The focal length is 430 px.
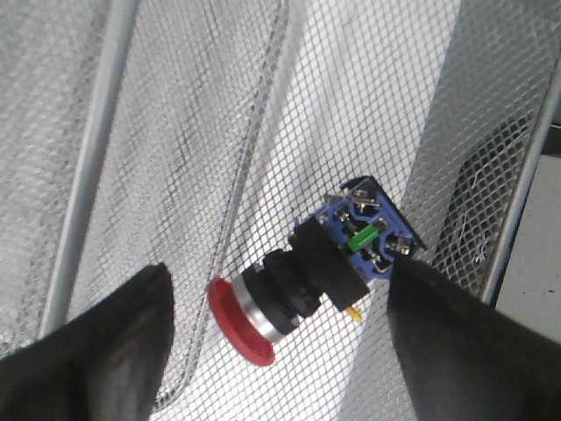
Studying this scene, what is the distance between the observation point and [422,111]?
25.7cm

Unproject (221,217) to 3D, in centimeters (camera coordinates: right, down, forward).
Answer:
(-3.8, 1.7, 27.2)

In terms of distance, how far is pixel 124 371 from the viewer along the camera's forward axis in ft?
0.26

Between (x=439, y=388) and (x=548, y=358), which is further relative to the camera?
(x=439, y=388)

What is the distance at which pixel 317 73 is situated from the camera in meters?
0.26

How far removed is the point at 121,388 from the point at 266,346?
106mm

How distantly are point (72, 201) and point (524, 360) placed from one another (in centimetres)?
11.5

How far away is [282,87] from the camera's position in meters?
0.27

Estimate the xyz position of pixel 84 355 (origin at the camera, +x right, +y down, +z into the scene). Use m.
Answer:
(-0.031, 0.026, 0.069)

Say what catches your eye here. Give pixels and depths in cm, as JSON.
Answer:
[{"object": "button", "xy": [316, 272], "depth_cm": 18.1}]

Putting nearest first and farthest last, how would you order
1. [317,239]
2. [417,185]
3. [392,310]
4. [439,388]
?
[439,388] → [392,310] → [317,239] → [417,185]

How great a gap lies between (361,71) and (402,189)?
2.96 inches

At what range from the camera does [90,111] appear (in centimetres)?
12.3

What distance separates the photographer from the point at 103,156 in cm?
12.2

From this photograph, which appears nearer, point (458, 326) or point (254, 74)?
point (458, 326)

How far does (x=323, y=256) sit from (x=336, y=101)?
0.389 ft

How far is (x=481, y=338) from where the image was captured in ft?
0.24

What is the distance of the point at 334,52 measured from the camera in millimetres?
262
